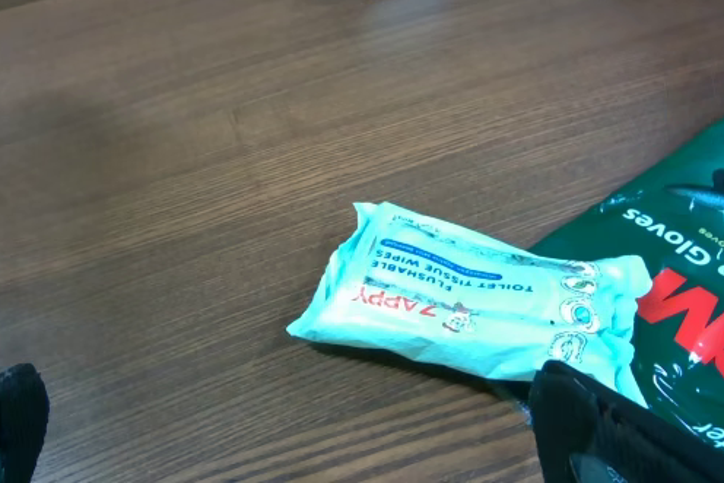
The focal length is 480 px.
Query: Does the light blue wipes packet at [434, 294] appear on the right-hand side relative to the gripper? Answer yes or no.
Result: Yes.
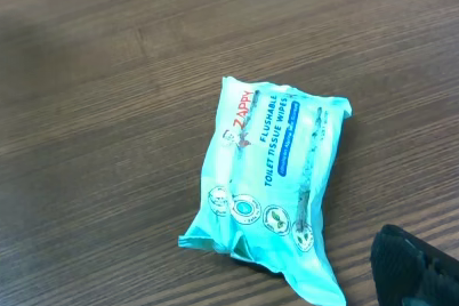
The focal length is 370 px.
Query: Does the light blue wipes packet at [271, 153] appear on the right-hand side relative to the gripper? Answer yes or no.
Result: Yes.
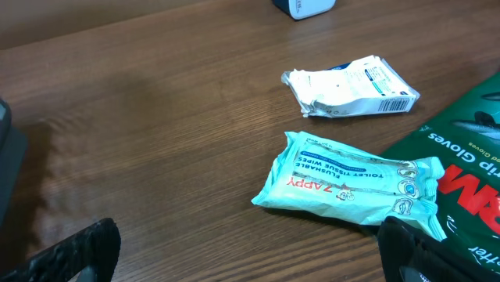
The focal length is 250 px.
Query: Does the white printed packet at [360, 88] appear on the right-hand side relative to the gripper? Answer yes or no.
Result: Yes.
